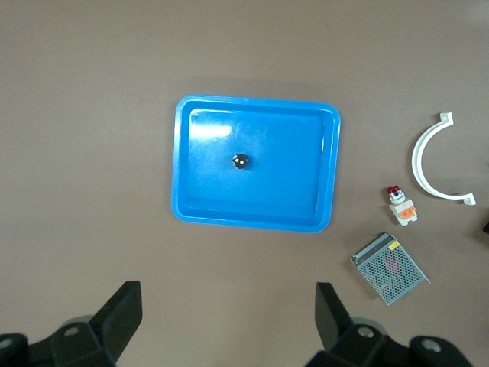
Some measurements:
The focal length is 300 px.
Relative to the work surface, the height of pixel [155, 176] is 0.0 cm.
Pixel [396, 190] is 2.1 cm above the work surface.
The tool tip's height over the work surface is 48.4 cm.
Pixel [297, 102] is 2.6 cm above the work surface.
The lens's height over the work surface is 63.9 cm.
